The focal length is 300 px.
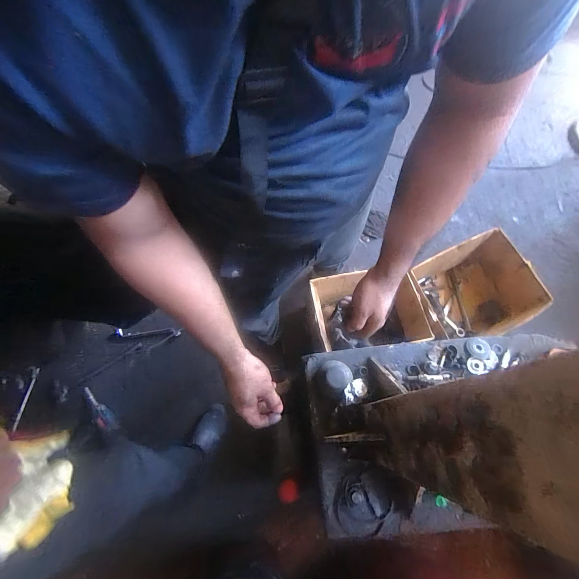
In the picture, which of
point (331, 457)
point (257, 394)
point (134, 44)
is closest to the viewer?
point (134, 44)

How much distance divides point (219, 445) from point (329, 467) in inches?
24.10

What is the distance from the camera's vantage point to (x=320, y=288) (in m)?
1.170

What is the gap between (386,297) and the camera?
1.445ft

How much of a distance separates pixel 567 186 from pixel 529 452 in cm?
229.5

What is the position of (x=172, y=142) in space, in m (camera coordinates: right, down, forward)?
(-0.081, -0.101, 0.201)

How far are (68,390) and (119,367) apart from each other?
187 millimetres

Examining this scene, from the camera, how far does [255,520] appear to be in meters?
0.965

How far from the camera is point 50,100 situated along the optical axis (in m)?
0.156

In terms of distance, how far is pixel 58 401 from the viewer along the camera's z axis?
3.567ft

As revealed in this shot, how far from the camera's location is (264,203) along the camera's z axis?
0.973 feet

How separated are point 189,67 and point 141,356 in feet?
4.022

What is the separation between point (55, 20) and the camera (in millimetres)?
132

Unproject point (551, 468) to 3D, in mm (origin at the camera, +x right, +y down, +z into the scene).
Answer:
(138, 95, 163)

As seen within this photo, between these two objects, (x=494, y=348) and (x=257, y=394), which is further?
(x=494, y=348)

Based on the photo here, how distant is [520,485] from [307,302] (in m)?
1.067

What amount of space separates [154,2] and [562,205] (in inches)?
89.17

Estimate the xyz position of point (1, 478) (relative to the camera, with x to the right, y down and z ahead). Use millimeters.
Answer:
(-307, 202, 313)

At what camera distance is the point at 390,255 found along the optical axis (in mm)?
425

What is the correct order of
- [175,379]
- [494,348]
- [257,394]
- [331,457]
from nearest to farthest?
[257,394]
[331,457]
[494,348]
[175,379]

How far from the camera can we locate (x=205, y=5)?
0.138 m

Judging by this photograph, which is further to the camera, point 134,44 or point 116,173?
point 116,173
